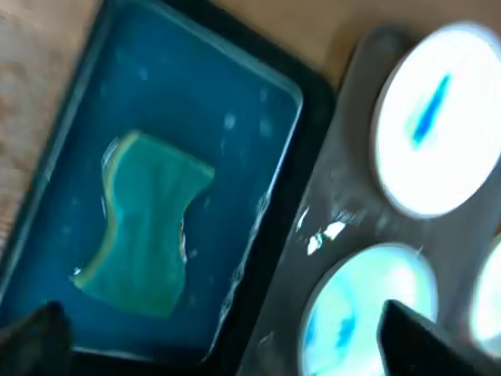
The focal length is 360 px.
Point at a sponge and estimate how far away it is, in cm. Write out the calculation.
Location: (141, 238)
Opposite edges: (120, 308), (165, 143)
Apparent size = sqrt((165 - 120)**2 + (308 - 143)**2) = 171 px
True size ~ 11.8 cm
Distance = focal length * true size / apparent size = 360 * 11.8 / 171 = 24.8 cm
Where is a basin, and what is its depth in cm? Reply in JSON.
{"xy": [241, 141], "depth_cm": 30.0}
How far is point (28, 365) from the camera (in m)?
0.079
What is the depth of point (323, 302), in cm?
36.1
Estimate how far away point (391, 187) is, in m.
0.376
